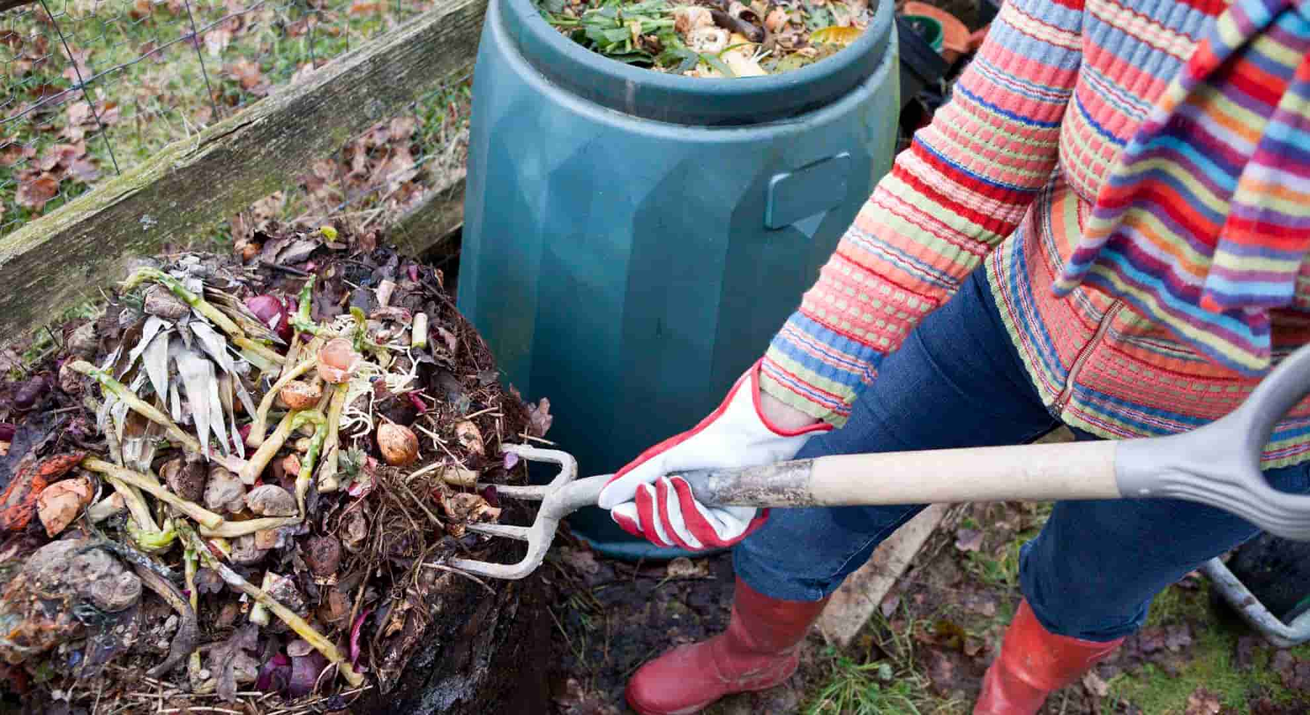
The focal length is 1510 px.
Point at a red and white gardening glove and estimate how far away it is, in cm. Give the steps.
Pixel: (698, 451)
Opposite edges: (625, 530), (824, 423)
Span in pixels = √((824 − 625)² + (530 − 423)²) = 226 px
Real span ≈ 21.3 cm
Depth = focal length × real span ÷ span in pixels = 1510 × 21.3 ÷ 226 = 142.3 cm
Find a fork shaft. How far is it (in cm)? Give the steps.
Pixel: (919, 476)
Opposite edges: (692, 488), (1113, 469)
Span in pixels = √((1113 − 692)² + (488 − 469)²) = 421 px
Real span ≈ 36.0 cm
Depth = focal length × real span ÷ span in pixels = 1510 × 36.0 ÷ 421 = 129.1 cm
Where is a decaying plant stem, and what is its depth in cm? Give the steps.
Pixel: (278, 612)
Opposite edges: (184, 534), (363, 681)
Span in pixels = √((363 − 184)² + (681 − 534)²) = 232 px
Real span ≈ 22.8 cm
Depth = focal length × real span ÷ span in pixels = 1510 × 22.8 ÷ 232 = 148.4 cm
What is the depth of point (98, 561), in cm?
144.3
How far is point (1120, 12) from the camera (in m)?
1.17
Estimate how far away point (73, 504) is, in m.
1.46
